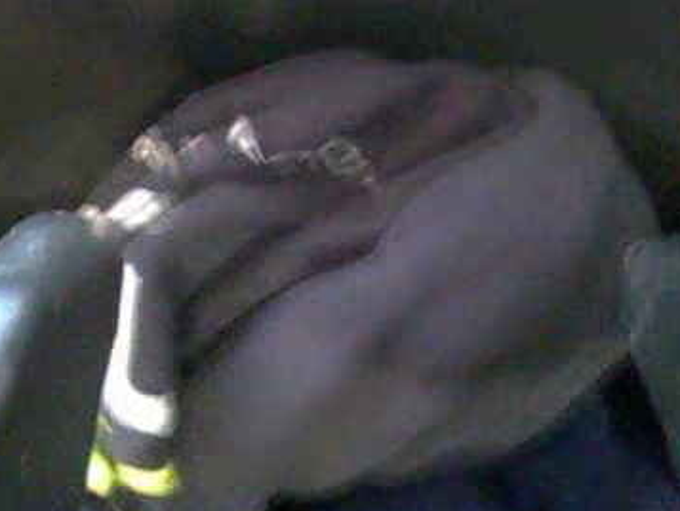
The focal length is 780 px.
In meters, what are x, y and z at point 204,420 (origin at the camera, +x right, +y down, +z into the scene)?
(-0.026, 0.031, 0.147)

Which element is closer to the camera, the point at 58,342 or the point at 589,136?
the point at 58,342

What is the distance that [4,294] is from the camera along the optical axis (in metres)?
0.07

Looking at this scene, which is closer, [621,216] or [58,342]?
[58,342]

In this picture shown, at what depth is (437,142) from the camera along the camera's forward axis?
0.489ft

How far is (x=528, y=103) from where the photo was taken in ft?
0.50

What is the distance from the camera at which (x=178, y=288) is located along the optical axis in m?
0.15

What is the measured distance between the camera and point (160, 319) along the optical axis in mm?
143

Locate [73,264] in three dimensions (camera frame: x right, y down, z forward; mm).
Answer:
(-28, 1, 81)

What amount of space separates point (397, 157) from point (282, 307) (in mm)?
36

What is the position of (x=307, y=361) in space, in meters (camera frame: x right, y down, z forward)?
(-0.006, 0.019, 0.141)

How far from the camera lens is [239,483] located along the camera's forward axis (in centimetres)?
14.8

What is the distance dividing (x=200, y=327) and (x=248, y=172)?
31 mm

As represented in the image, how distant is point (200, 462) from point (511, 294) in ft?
0.22

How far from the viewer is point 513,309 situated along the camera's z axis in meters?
0.14

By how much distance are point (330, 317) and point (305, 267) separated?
0.01 metres

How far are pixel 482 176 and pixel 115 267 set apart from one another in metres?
0.07

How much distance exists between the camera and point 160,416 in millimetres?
141

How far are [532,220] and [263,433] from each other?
0.204 ft

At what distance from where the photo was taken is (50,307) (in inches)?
2.87
